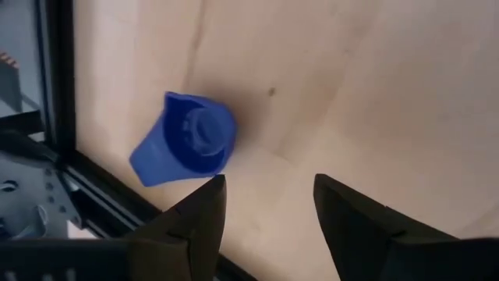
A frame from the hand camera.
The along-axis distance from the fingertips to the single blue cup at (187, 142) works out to 7.5 cm.
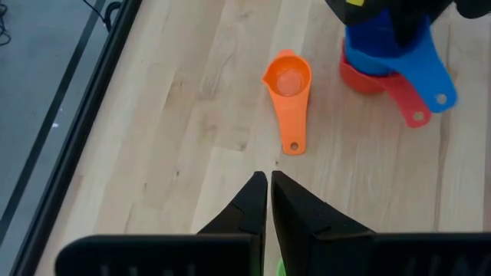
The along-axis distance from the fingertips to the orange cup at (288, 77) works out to 26.5 cm.
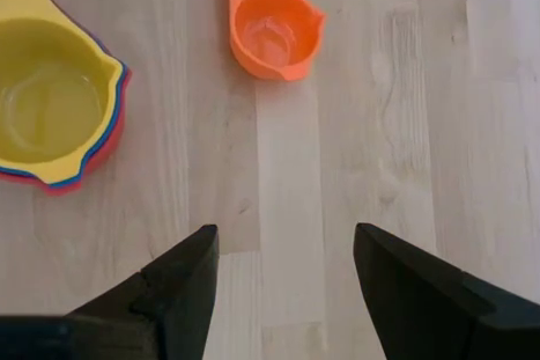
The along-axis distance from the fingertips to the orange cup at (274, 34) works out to 18.8 cm.
